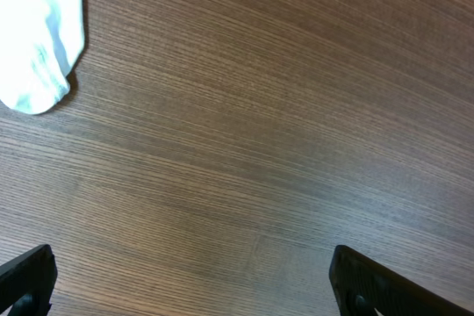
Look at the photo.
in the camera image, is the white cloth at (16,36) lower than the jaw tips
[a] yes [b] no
b
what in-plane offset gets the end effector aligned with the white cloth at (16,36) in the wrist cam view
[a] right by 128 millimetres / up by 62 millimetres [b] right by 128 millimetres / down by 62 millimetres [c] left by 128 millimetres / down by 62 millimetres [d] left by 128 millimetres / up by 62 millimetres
d
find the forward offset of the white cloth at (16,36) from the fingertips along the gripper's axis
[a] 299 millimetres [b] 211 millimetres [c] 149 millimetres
c
